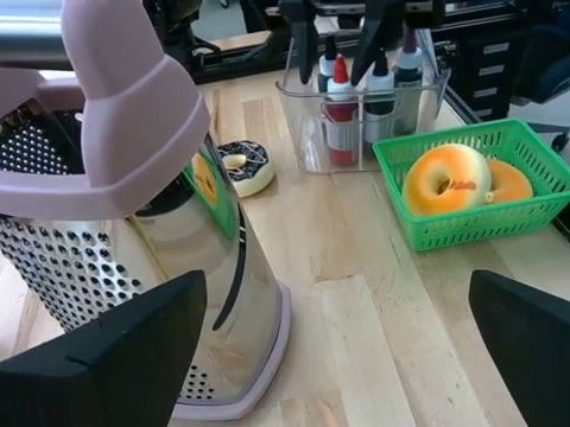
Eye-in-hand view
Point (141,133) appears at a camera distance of 14 centimeters.
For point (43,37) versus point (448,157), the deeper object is point (448,157).
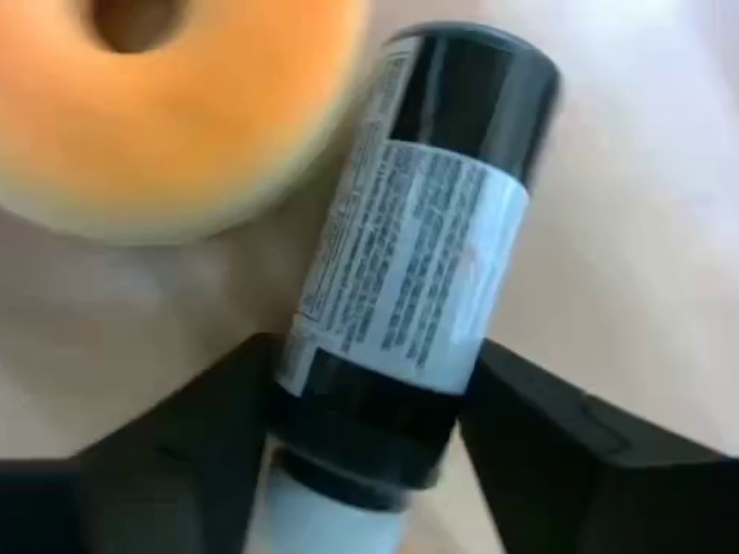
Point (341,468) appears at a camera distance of 8 centimeters.
